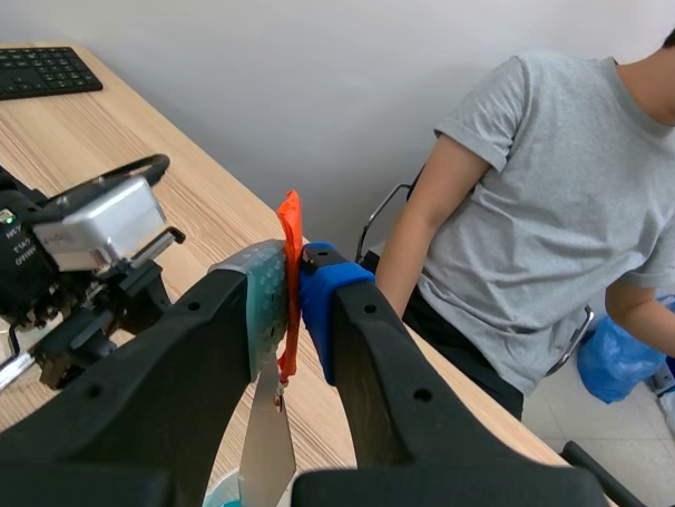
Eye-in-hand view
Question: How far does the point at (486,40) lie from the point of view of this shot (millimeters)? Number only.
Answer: 846

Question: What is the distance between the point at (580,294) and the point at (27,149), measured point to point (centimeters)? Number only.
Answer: 90.2

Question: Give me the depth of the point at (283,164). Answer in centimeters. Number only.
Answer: 100.4

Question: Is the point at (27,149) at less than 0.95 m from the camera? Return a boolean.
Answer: True

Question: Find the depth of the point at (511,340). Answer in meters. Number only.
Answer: 0.781

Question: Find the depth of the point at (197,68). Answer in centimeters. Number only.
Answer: 82.9

